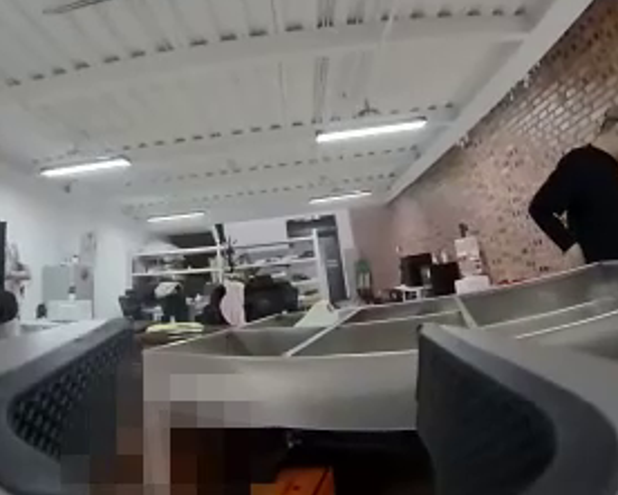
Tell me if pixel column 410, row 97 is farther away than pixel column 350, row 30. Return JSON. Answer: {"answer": true}
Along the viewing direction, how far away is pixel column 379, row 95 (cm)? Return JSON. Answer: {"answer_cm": 346}
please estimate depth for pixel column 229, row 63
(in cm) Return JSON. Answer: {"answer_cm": 222}
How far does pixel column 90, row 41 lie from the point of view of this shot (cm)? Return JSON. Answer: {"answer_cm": 187}
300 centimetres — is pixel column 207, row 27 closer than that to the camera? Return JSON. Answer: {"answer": true}
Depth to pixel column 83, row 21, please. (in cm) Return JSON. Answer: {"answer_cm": 166}
